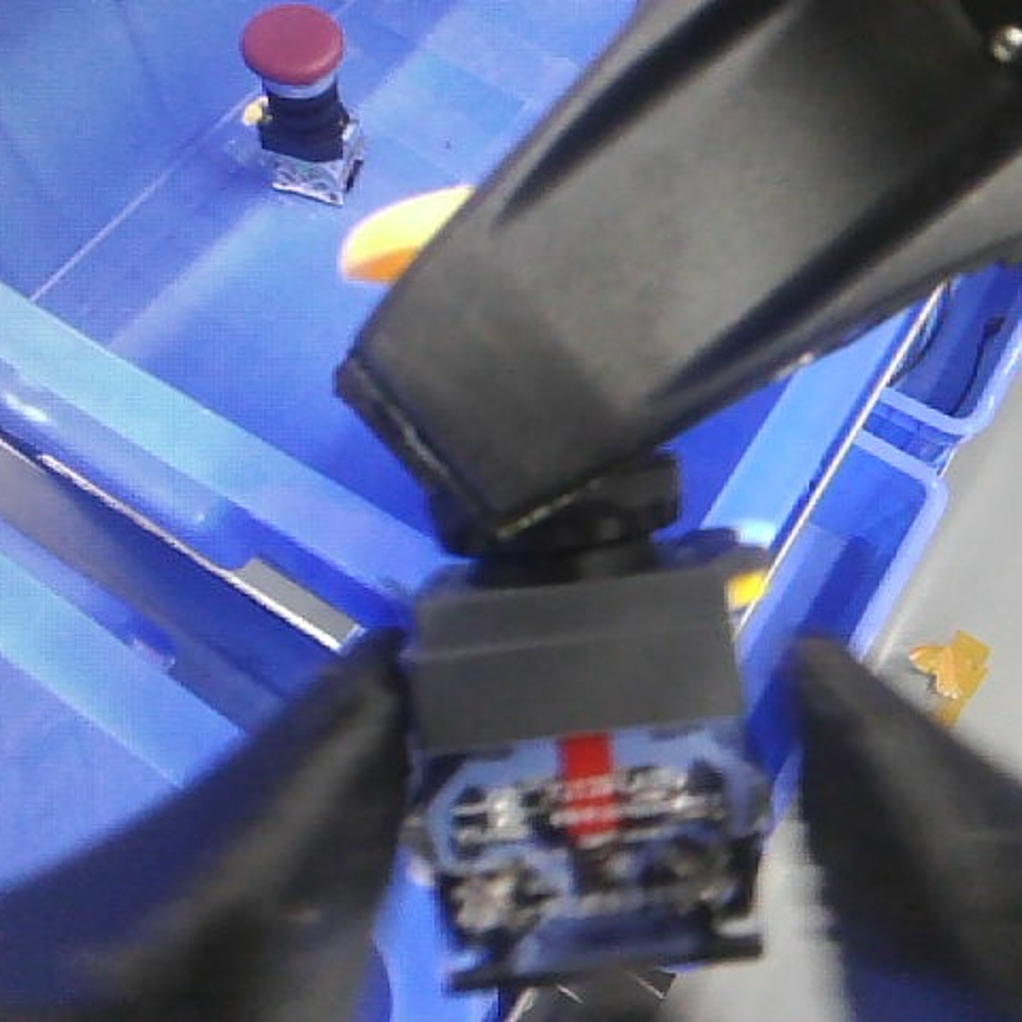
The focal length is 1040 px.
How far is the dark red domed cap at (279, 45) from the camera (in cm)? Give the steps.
Actual span ≈ 3.7 cm
Edges: (241, 45), (343, 45)
Apparent span = 343 − 241 = 102 px
Depth = focal length × actual span / apparent span = 1040 × 3.7 / 102 = 37.7 cm
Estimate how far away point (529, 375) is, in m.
0.088
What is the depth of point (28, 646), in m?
0.210
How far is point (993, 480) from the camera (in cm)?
121.0
